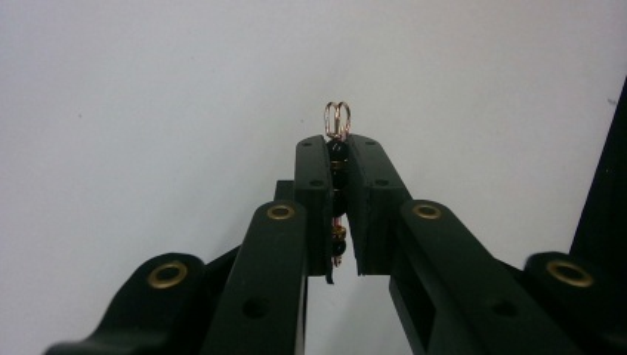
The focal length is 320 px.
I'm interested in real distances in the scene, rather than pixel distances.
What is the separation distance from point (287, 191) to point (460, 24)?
20.3cm

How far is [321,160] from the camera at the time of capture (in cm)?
10.1

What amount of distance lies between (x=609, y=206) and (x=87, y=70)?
333 mm

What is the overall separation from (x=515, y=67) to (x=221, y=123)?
197 mm

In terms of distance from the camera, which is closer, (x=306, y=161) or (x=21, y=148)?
(x=306, y=161)

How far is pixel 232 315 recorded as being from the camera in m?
0.05

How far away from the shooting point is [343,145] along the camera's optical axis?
0.395 feet

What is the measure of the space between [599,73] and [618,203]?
0.296ft

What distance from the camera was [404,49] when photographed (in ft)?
0.71

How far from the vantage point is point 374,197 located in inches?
3.34

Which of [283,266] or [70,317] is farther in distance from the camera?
[70,317]

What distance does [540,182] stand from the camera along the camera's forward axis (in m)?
0.19

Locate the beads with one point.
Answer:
(337, 240)

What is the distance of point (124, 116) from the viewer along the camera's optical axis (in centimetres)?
20.2

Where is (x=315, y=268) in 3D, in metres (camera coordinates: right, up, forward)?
(0.001, -0.025, 0.090)

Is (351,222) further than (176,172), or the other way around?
(176,172)

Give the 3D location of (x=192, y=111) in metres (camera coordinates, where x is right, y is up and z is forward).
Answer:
(-0.076, 0.042, 0.203)

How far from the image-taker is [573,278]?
0.203 ft
